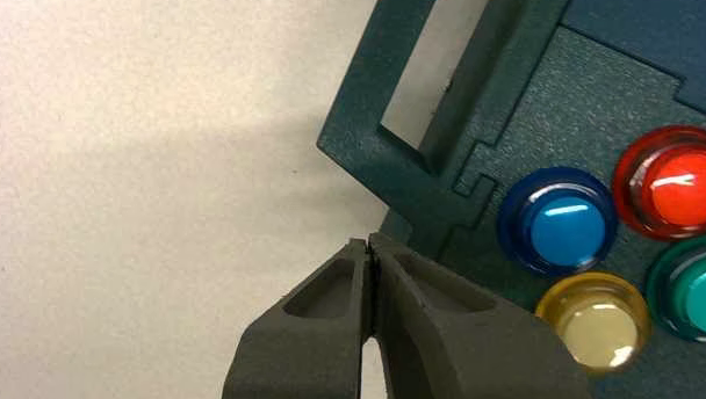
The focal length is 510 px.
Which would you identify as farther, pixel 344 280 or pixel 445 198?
pixel 445 198

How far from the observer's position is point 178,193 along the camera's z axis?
0.245 meters

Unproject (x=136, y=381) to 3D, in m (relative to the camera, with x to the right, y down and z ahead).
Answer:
(-0.119, 0.099, 0.275)

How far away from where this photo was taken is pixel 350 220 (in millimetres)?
244

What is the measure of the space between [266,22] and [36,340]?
214 mm

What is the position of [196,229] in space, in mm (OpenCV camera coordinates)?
(-78, 15, 249)

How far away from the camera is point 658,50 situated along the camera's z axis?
13.9cm

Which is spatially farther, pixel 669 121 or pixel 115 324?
pixel 115 324

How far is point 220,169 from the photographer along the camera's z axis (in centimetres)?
24.0

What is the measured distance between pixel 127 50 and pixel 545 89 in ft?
0.609

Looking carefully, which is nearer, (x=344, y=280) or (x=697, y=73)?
(x=344, y=280)

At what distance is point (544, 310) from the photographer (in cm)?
15.7

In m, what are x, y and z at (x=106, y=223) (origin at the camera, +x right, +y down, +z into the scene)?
(-0.126, 0.012, 0.252)

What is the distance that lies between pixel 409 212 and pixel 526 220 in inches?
1.32

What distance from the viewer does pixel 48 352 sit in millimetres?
274

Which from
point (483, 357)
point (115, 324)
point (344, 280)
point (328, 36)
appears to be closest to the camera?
point (483, 357)

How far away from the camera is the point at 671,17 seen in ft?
0.449

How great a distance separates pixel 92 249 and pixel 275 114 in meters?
0.121

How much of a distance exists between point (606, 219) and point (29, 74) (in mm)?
254

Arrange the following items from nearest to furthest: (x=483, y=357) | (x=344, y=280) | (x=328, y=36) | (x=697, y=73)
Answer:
(x=483, y=357) < (x=344, y=280) < (x=697, y=73) < (x=328, y=36)

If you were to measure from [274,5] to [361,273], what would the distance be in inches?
6.02

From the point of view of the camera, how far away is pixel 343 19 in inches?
8.60

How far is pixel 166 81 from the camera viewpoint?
0.231m
